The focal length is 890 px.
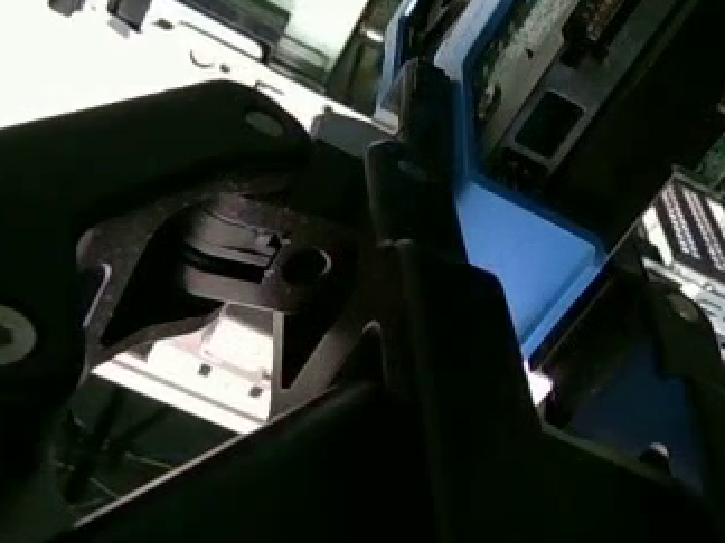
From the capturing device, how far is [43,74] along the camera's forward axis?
52.1cm

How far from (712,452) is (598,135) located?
54mm

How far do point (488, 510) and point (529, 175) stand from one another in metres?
0.075

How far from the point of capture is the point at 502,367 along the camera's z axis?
0.289 ft

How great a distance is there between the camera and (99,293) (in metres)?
0.094

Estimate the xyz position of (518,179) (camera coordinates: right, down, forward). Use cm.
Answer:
(2.4, -1.4, 13.7)

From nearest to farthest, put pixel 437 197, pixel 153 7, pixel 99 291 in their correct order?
1. pixel 99 291
2. pixel 437 197
3. pixel 153 7

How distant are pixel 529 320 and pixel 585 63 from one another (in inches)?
1.63

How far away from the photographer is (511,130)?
0.443ft

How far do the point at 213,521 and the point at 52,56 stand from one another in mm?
495

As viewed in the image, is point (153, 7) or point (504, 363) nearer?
point (504, 363)

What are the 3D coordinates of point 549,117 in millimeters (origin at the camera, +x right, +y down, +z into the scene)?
(29, -24, 132)

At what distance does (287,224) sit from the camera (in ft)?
0.357

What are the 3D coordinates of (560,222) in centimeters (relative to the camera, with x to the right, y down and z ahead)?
(3.0, -0.8, 13.3)

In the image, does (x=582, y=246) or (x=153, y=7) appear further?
(x=153, y=7)

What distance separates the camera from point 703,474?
91 mm

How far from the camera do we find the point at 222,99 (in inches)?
4.32

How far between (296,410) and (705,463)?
44 mm

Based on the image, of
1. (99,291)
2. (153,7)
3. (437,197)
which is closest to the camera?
(99,291)

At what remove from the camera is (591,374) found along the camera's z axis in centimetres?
12.8

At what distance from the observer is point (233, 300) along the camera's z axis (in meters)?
0.109

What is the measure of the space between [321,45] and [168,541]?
282 millimetres

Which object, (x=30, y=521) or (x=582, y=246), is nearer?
(x=30, y=521)
